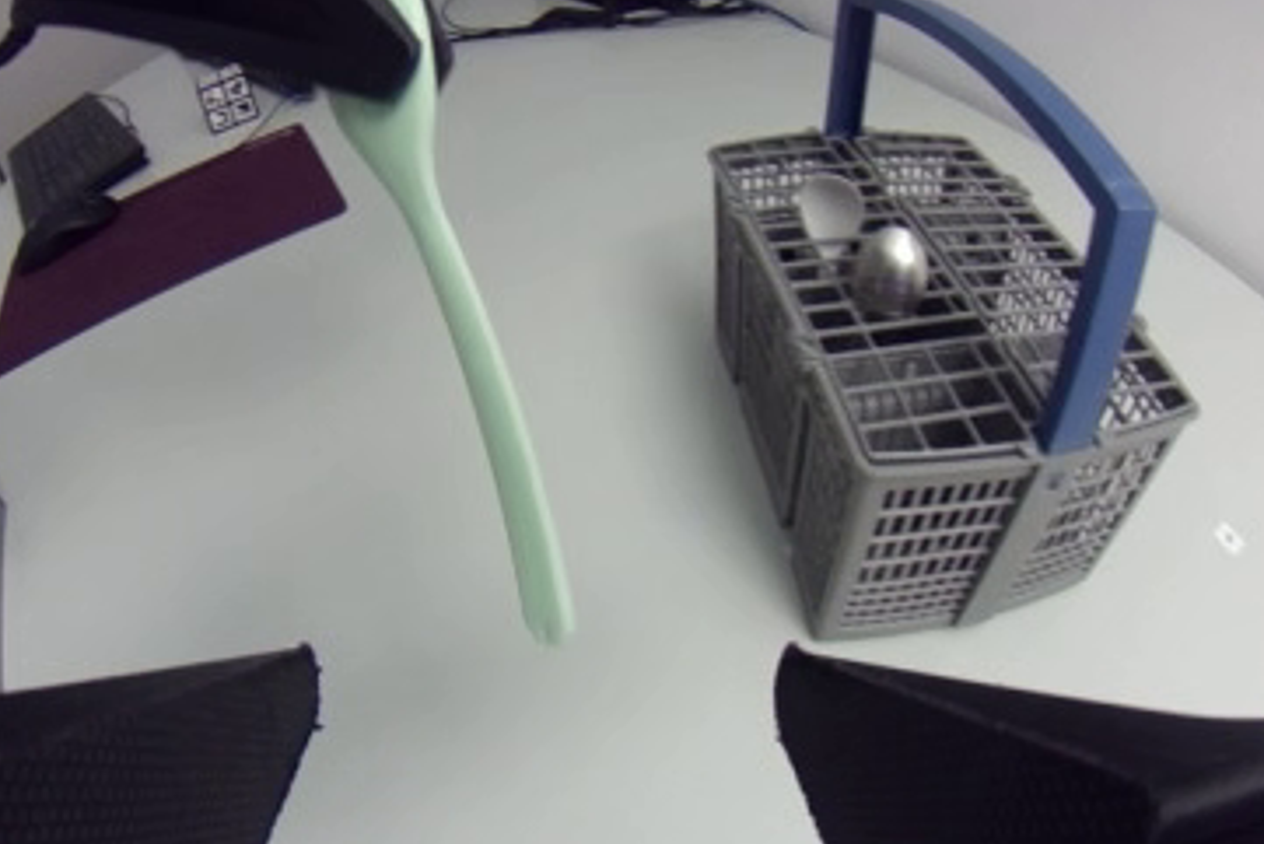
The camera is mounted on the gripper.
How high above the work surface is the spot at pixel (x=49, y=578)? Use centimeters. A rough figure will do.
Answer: 0cm
